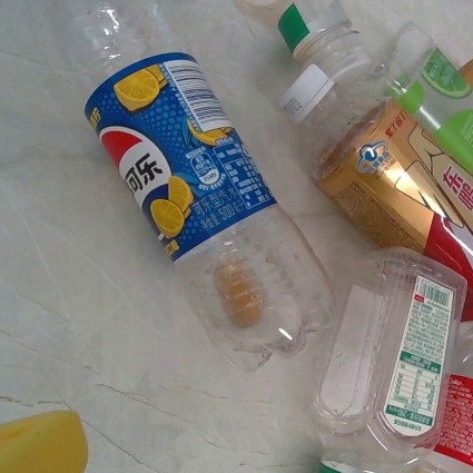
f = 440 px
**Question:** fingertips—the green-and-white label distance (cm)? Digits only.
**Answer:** 13.6

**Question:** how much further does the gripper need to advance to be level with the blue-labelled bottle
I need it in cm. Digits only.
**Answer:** 11.1

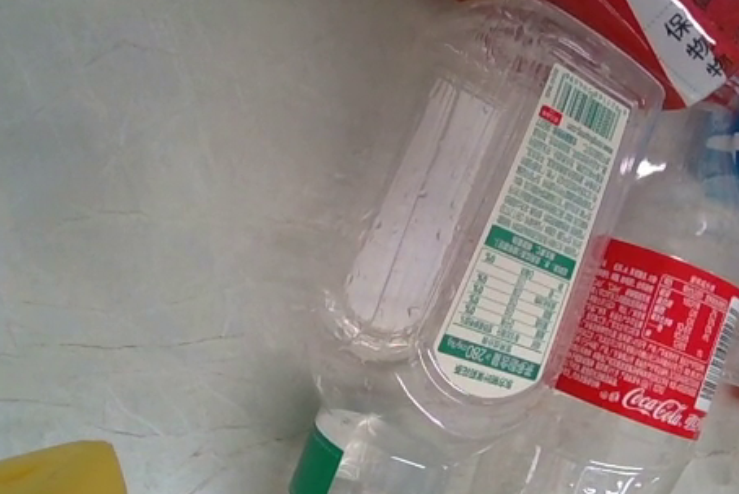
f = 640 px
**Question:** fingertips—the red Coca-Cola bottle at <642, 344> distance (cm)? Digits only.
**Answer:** 9.9

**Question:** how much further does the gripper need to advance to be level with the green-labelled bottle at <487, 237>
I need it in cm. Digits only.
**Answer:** 5.9

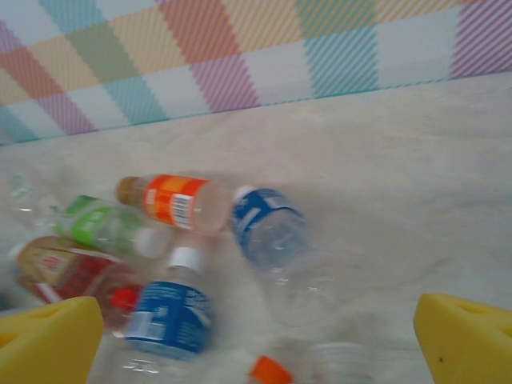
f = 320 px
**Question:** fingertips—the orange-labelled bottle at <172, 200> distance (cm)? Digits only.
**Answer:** 24.8

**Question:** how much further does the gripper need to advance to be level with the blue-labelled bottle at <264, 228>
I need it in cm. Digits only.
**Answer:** 16.0

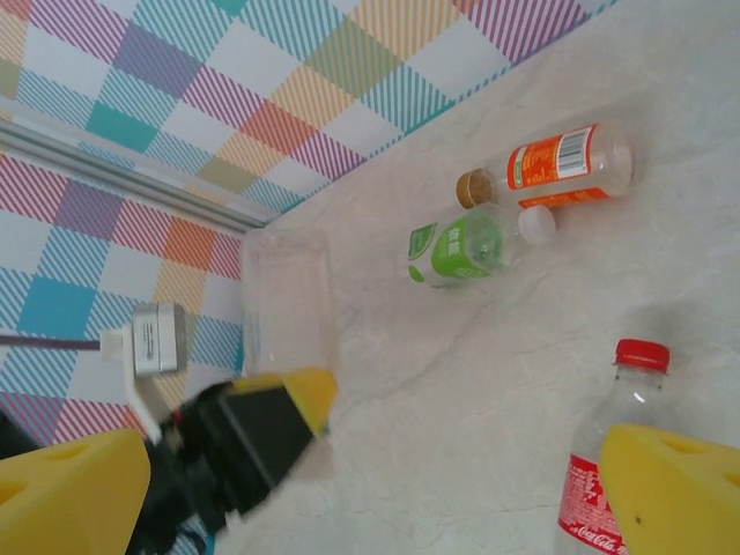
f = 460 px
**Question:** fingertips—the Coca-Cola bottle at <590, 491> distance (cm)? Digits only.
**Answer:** 23.8

